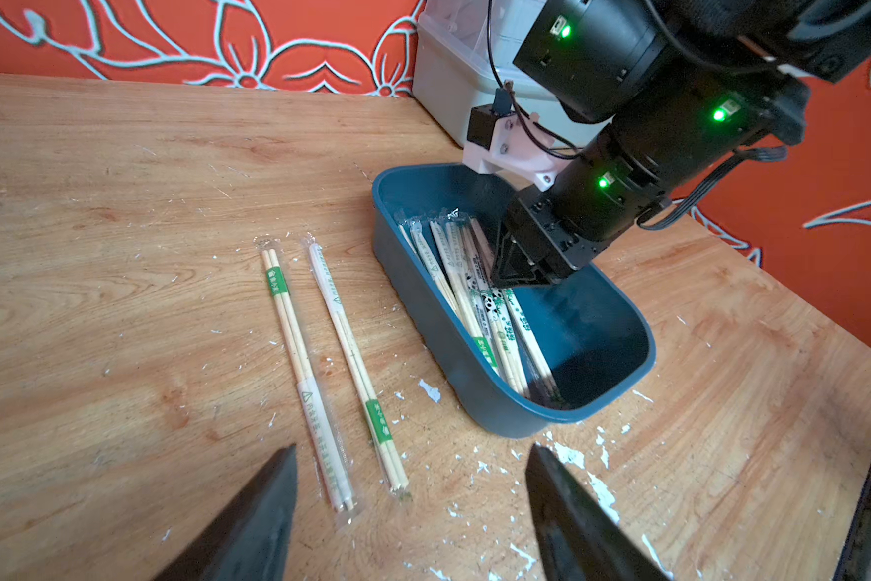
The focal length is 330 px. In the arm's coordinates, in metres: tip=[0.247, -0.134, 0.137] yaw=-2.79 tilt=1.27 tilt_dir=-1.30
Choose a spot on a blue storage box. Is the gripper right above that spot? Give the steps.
Blue storage box: pixel (593, 333)
Spot straight below the gripper: (350, 544)
Error right in the picture ≈ 0.198 m
Error up in the picture ≈ 0.146 m
Picture right, in the arm's axes = (cos(yaw), sin(yaw)) = (cos(-2.79), sin(-2.79)) = (-0.939, -0.344)
Picture up, in the arm's axes = (-sin(yaw), cos(yaw)) = (0.344, -0.939)
Move = error right × picture right + error up × picture up = 0.198 × (-0.939, -0.344) + 0.146 × (0.344, -0.939) = (-0.136, -0.205) m
Target = tip + move = (0.247, -0.134) + (-0.136, -0.205) = (0.111, -0.339) m
Distance to move = √((-0.136)² + (-0.205)²) = 0.246 m
Lined up (within 0.02 m)? 0.246 ≥ 0.02, so no
